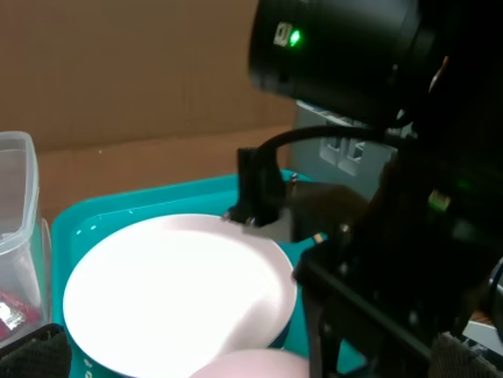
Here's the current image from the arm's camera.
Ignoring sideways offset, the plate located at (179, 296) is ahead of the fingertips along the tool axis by 7.2 in.
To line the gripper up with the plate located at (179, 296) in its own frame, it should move 2.4 in to the left and 5.2 in down.
